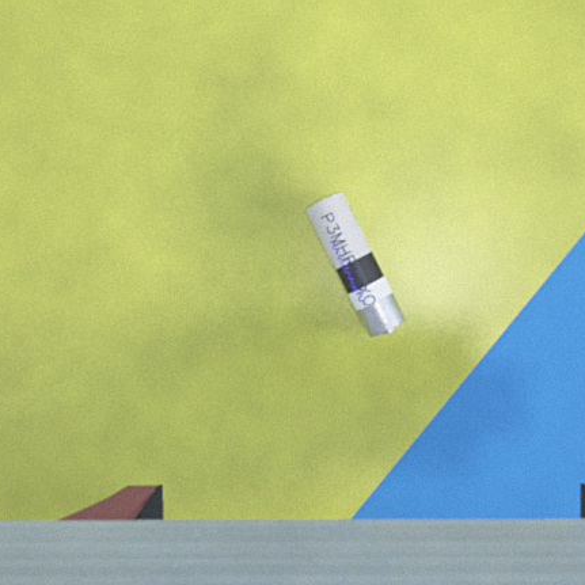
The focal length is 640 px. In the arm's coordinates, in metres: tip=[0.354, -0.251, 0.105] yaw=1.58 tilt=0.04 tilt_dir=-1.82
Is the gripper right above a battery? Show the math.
Battery: pixel (356, 265)
Going straight down, the gripper lands at: (363, 411)
Error right in the image ~ -0.004 m
Error up in the image ~ 0.054 m
Image right, in the arm's axes = (cos(yaw), sin(yaw)) = (cos(1.58), sin(1.58)) = (-0.009, 1.000)
Image up, in the arm's axes = (-sin(yaw), cos(yaw)) = (-1.000, -0.009)
Move = error right * image right + error up * image up = -0.004 * (-0.009, 1.000) + 0.054 * (-1.000, -0.009) = (-0.054, -0.004) m
Target = tip + move = (0.354, -0.251) + (-0.054, -0.004) = (0.300, -0.255) m
Distance to move = sqrt((-0.054)**2 + (-0.004)**2) = 0.054 m
Lined up (within 0.02 m)? 0.054 >= 0.02, so no
